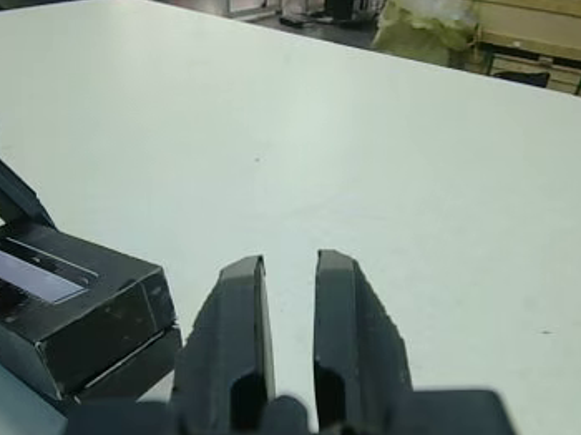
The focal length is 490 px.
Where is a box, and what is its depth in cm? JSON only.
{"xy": [72, 312], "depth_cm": 17.7}
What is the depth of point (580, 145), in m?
0.44
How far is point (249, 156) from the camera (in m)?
0.38
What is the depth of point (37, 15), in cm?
77.7
